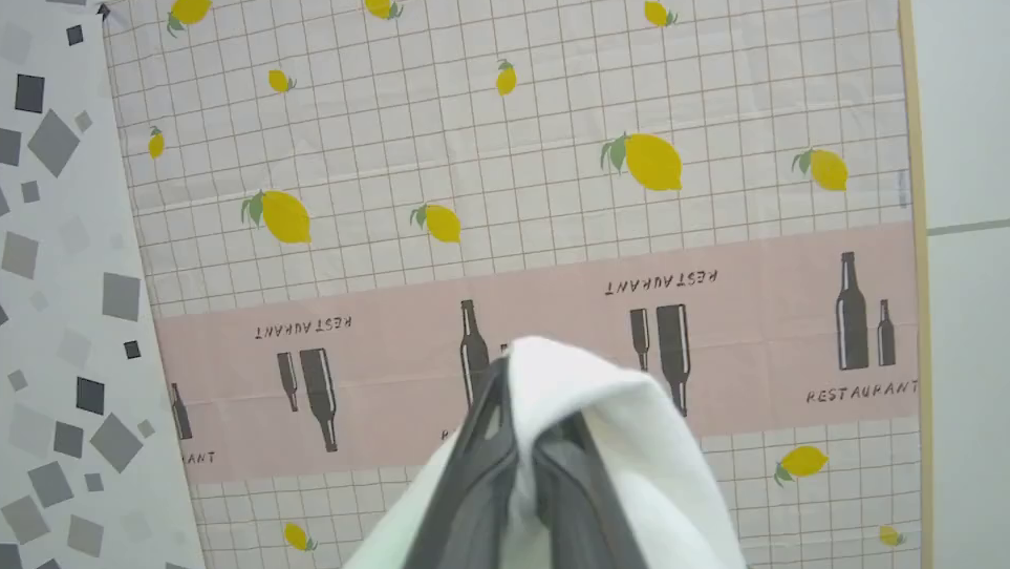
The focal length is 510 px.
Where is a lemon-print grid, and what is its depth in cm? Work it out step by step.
Position in the image: (765, 79)
Edge pixels: (126, 155), (899, 54)
Span in pixels = sqrt((899 - 126)**2 + (155 - 54)**2) = 780 px
Real span ~ 120.4 cm
Depth = focal length * real span / span in pixels = 510 * 120.4 / 780 = 78.7 cm
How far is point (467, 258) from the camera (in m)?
0.806
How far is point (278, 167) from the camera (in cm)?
81.2
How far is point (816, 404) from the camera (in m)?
0.791
